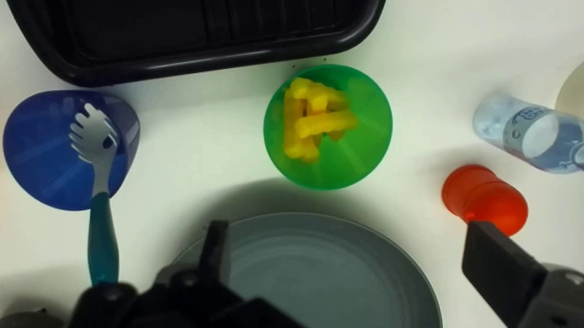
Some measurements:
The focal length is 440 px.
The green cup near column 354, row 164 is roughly 8.3 centimeters across.
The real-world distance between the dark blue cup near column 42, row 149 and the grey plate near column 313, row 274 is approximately 23.9 centimeters.
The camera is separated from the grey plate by 38.5 centimeters.
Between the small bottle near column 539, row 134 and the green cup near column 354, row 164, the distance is 11.0 centimeters.
